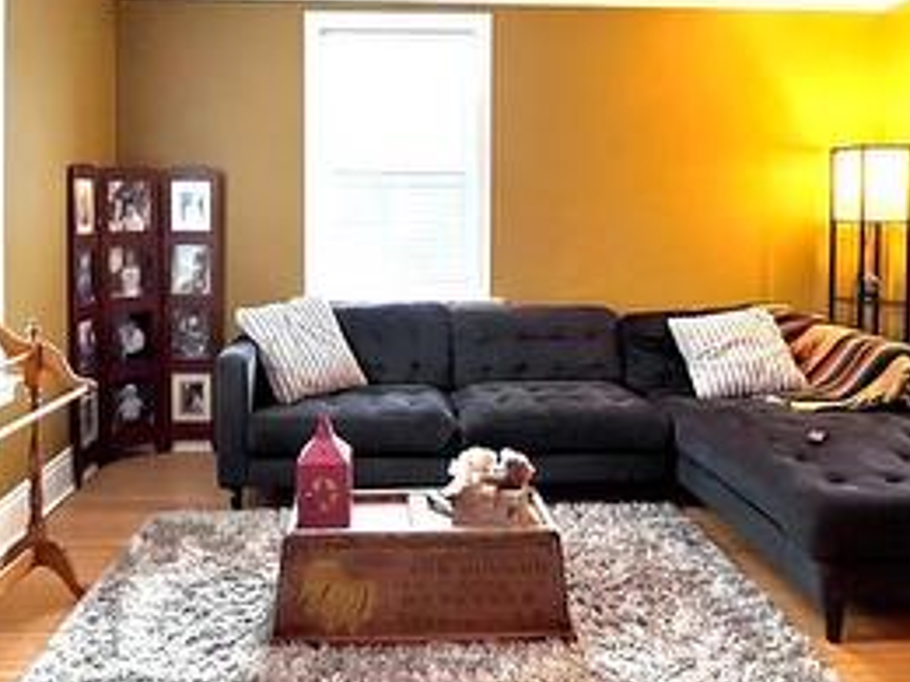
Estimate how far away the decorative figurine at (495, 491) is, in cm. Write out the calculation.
Edges: (443, 488), (534, 487)
Real size: about 26.3 cm
Apparent size = sqrt((534 - 443)^2 + (488 - 487)^2) = 91 px
Focal length: about 860 px
Distance from the camera = focal length * real size / apparent size = 860 * 26.3 / 91 = 248.5 cm
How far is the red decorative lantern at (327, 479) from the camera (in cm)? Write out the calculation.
Edges: (324, 414), (324, 530)
Real size: about 32.8 cm
Apparent size = 530 - 414 = 116 px
Distance from the camera = focal length * real size / apparent size = 860 * 32.8 / 116 = 243.2 cm
